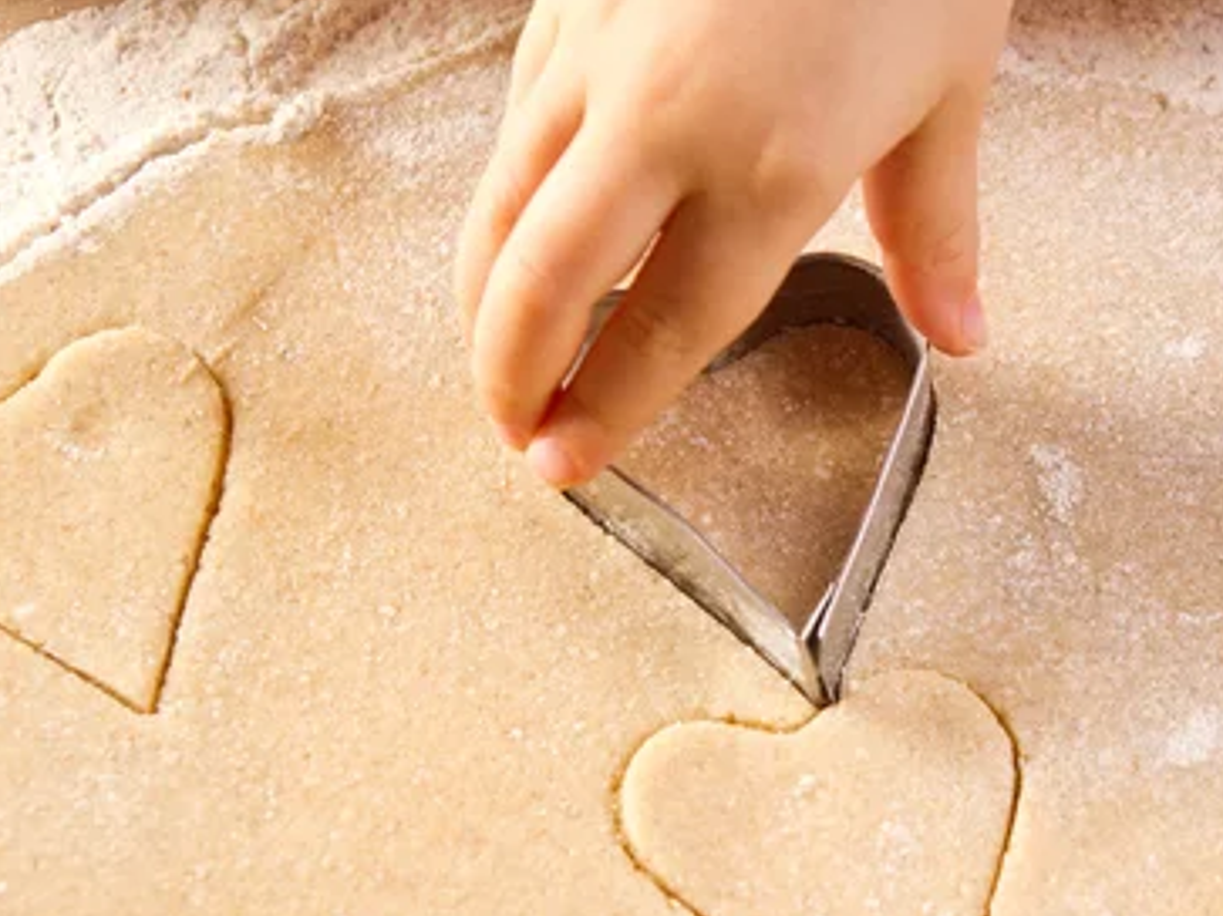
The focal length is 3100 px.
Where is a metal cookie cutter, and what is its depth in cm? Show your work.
Position in the image: (877, 523)
Endpoints: (739, 638), (864, 264)
Span in pixels = √((864 − 739)² + (638 − 264)²) = 394 px
Physical span ≈ 5.3 cm
Distance = focal length × physical span ÷ span in pixels = 3100 × 5.3 ÷ 394 = 41.7 cm
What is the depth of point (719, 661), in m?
0.416
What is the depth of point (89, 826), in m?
0.408
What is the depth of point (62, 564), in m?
0.427
